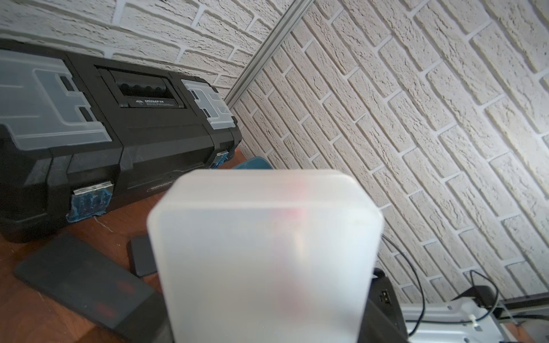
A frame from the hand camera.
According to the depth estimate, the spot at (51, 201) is 22.2 centimeters from the camera.
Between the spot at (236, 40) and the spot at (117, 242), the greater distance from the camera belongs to the spot at (236, 40).
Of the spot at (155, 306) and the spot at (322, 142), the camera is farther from the spot at (322, 142).
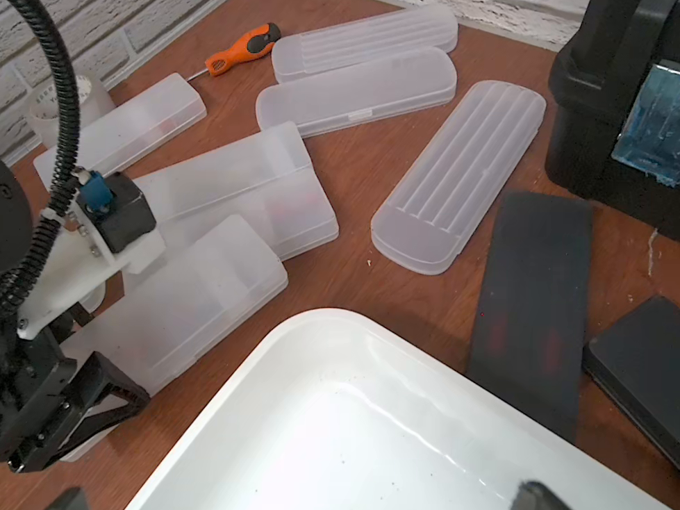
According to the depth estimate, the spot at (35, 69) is 60.2 centimeters from the camera.
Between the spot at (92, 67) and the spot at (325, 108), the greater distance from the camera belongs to the spot at (92, 67).
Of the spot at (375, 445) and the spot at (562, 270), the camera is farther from the spot at (562, 270).
